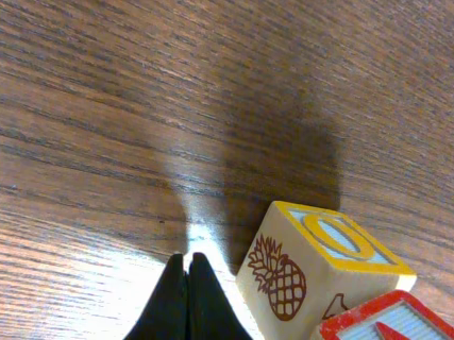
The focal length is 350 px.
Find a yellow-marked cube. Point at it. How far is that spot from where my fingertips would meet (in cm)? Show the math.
Where the fingertips would meet: pixel (188, 271), depth ≈ 9.5 cm
Yellow-marked cube: pixel (319, 267), depth ≈ 8.1 cm
Forward = object depth - fingertip depth = 8.1 - 9.5 = -1.4 cm
Right of the fingertips ≈ 3.1 cm
Down from the fingertips ≈ -0.6 cm
Straight-line distance = √(forward² + right² + down²) = √((-1.4)² + 3.1² + (-0.6)²) = 3.5 cm
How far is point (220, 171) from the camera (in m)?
0.095
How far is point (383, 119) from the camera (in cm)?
10.5
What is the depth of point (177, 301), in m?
0.067
